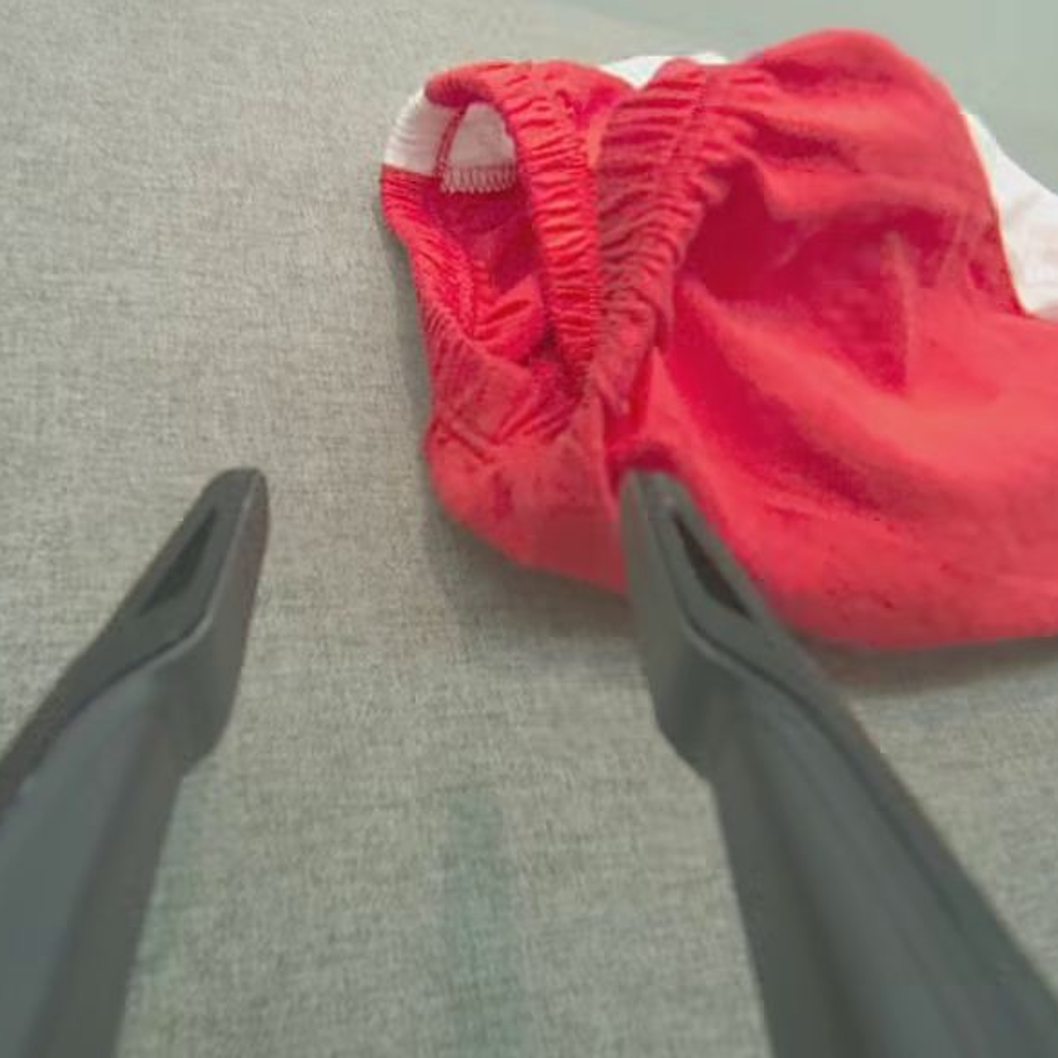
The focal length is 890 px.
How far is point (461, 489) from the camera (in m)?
0.15
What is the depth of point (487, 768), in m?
0.15
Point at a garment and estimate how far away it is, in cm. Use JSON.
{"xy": [766, 293], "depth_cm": 15.7}
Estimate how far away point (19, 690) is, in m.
0.13
